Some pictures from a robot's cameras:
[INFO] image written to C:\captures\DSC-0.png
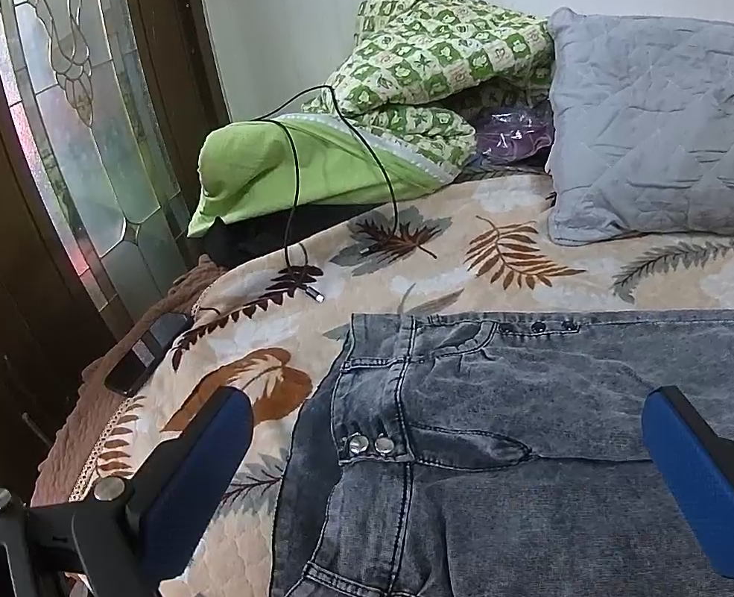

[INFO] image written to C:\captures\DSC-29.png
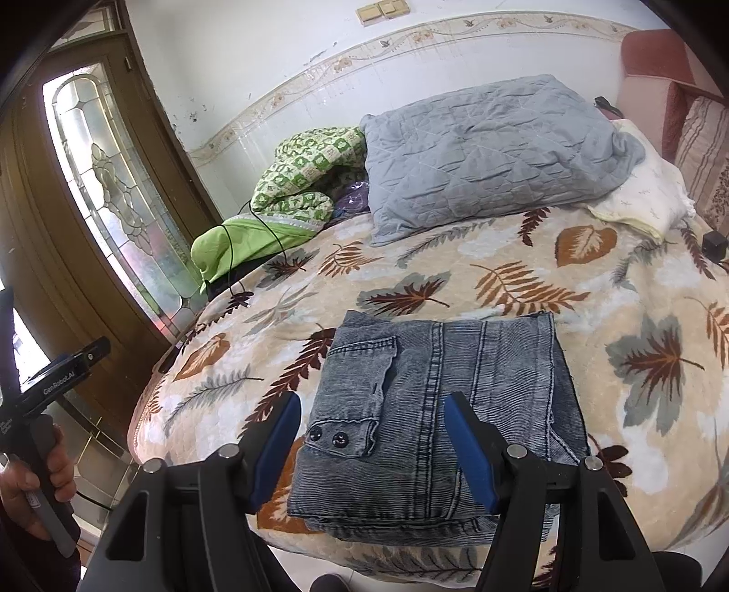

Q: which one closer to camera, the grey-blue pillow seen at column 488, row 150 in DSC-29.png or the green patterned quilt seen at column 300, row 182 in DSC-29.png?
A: The grey-blue pillow.
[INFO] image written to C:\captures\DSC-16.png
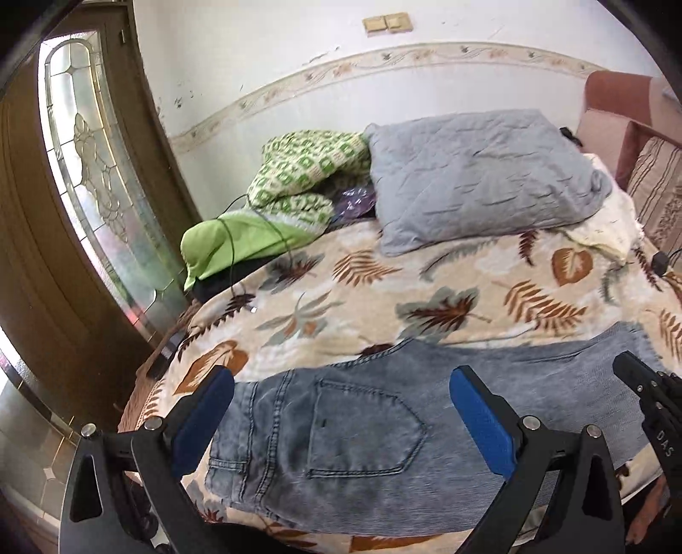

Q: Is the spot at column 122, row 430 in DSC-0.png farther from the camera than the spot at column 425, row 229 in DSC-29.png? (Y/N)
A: N.
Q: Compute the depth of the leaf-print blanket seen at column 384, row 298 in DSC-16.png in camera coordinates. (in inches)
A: 18.7 inches.
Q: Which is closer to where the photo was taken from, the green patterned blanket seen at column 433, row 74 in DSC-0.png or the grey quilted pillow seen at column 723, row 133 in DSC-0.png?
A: The grey quilted pillow.
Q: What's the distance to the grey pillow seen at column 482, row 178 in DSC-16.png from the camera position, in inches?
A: 19.3 inches.
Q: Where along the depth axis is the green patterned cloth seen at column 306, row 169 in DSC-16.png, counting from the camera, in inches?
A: 25.3 inches.
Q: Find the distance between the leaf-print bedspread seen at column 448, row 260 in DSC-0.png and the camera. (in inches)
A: 23.1 inches.
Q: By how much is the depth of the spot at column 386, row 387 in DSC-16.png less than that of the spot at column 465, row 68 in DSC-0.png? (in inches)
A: 12.6 inches.
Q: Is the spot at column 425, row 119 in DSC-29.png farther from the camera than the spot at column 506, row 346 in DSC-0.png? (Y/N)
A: Y.
